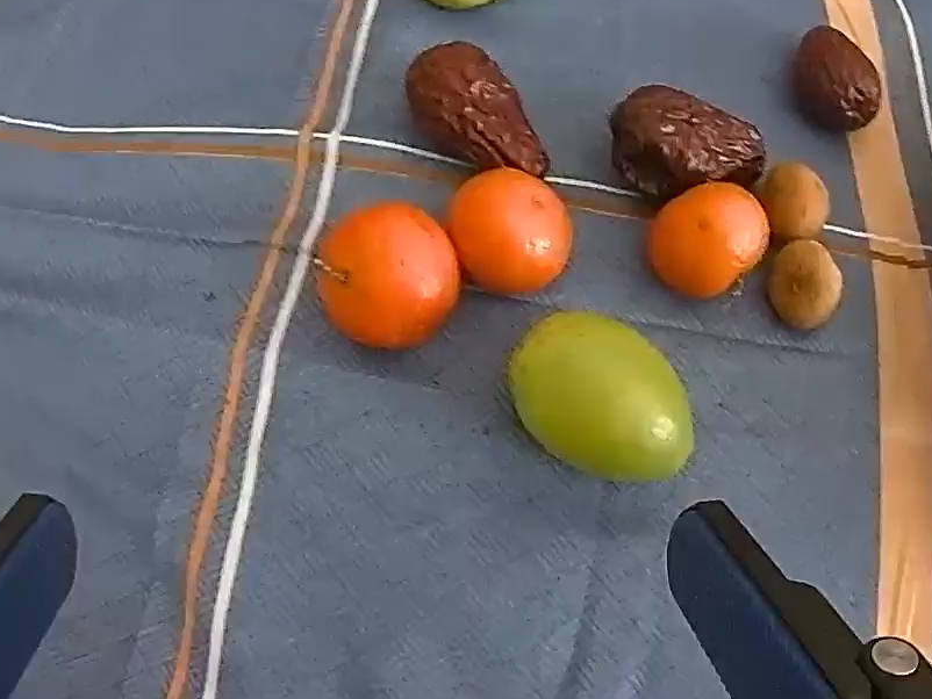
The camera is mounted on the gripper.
The width across the large green fruit at (595, 394) works out to four centimetres.
